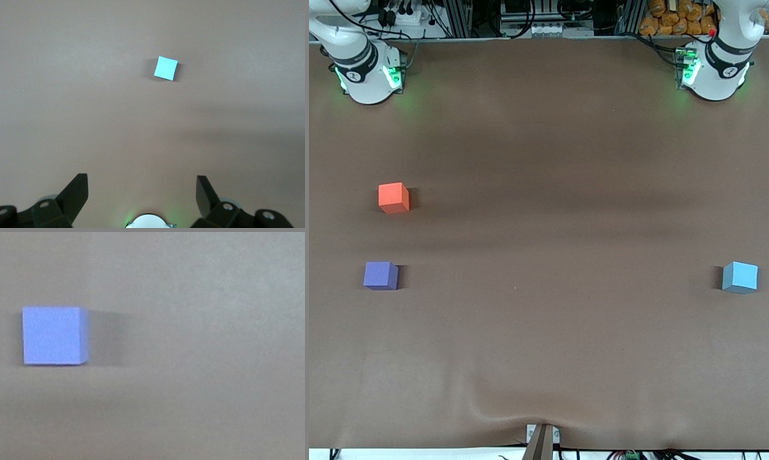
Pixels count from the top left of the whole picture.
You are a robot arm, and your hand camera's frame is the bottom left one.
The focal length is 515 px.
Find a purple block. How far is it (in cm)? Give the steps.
Location: (55, 336)
Edge pixels: (23, 336), (86, 336)
Size in pixels = 86 - 23 = 63 px
True size ≈ 6.7 cm
Depth = focal length × true size / size in pixels = 515 × 6.7 / 63 = 54.8 cm
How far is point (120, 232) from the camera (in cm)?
57.9
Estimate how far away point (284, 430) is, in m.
0.616
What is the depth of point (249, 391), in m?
0.609
